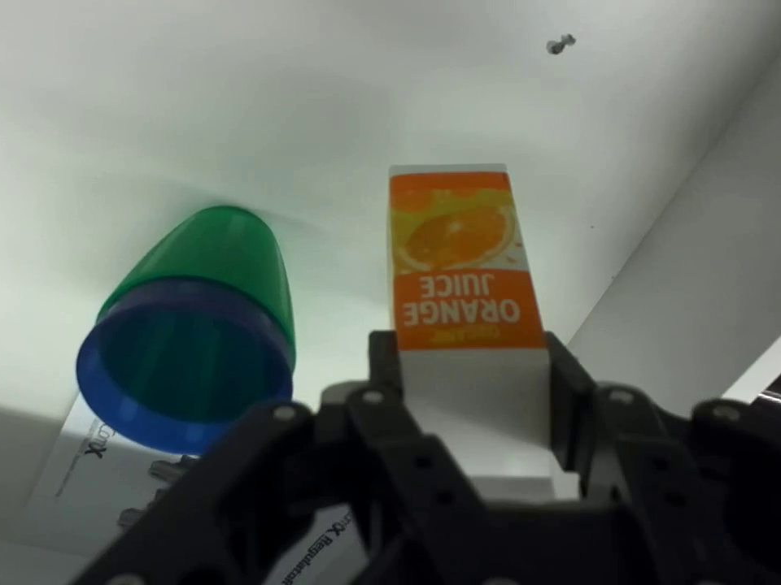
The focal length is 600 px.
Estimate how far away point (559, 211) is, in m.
0.277
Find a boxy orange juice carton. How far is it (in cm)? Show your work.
Pixel: (466, 319)
Opposite edges: (397, 340), (539, 319)
Apparent size = sqrt((539 - 397)^2 + (340 - 319)^2) = 144 px
Actual size: about 3.9 cm
Distance from the camera = focal length * actual size / apparent size = 600 * 3.9 / 144 = 16.2 cm
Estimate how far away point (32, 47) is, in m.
0.243
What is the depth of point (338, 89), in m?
0.249
